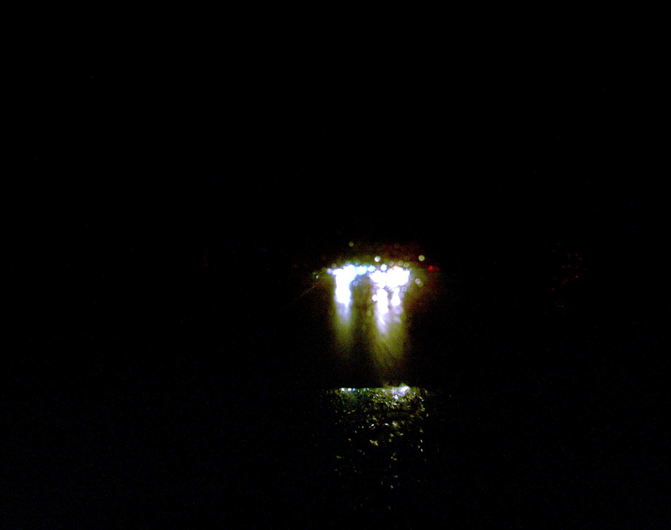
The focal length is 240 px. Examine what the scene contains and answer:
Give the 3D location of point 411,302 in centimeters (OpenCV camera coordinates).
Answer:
(358, 166, 1128)

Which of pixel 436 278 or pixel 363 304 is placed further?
pixel 436 278

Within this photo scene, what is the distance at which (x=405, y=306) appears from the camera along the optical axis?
9.98 m

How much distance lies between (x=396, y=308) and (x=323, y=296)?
521 cm

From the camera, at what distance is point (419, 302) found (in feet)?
36.5

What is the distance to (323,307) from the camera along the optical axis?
31.3ft

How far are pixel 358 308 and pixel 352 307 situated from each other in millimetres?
281

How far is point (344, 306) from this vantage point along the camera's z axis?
31.3 feet

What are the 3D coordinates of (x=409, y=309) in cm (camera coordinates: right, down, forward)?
(286, 164, 921)

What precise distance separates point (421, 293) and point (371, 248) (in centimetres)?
1363

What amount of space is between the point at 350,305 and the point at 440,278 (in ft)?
57.6

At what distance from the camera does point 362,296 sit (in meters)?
12.8

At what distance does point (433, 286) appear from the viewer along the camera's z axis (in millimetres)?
21827

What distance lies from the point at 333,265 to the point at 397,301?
223 ft

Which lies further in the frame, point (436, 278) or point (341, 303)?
point (436, 278)

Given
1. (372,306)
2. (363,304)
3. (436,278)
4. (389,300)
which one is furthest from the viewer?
(436,278)

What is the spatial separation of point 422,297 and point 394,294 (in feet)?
5.97

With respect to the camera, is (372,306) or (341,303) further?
(341,303)

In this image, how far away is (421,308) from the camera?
937 centimetres

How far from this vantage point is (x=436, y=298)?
41.1ft

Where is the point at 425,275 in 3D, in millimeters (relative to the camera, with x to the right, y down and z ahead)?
(10870, 1031, 28965)

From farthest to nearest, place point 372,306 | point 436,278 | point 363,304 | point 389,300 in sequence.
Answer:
point 436,278 → point 389,300 → point 363,304 → point 372,306

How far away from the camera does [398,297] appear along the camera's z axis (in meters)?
13.1
